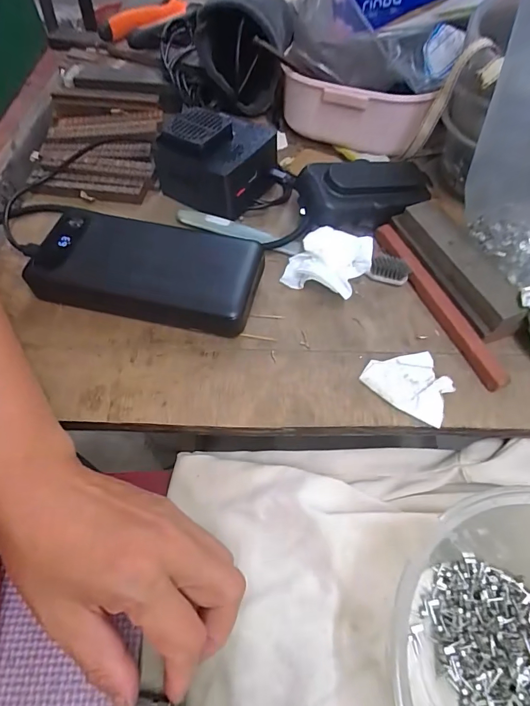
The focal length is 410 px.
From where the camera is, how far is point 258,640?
8.29 inches

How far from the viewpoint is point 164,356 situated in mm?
273

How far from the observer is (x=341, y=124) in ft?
1.178

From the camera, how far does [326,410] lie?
0.253 metres

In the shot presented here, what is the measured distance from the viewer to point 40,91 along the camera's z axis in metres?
0.515

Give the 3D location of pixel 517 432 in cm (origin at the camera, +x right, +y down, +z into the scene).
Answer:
(15.4, 4.8, 24.9)

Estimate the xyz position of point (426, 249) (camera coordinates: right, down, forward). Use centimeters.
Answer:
(11.4, -7.3, 28.9)

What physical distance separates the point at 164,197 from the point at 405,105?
0.694ft

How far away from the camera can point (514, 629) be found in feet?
0.714

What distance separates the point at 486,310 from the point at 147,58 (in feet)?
1.380

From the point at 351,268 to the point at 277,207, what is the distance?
0.312ft

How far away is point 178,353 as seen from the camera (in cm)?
27.4

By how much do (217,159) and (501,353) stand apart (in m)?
0.244

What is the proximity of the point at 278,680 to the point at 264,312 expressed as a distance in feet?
0.689

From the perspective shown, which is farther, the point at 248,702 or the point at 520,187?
the point at 520,187

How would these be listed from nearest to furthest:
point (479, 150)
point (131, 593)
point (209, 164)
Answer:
point (131, 593), point (479, 150), point (209, 164)

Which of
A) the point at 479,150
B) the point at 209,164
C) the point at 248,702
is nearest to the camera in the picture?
the point at 248,702

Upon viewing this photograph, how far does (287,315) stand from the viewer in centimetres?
29.0

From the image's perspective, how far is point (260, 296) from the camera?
0.977 feet

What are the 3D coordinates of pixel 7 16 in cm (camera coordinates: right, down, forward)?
(-30.3, -39.7, 48.4)

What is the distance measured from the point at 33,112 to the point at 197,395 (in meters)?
0.482

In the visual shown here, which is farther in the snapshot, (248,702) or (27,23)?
(27,23)

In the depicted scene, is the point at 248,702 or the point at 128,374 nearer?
the point at 248,702
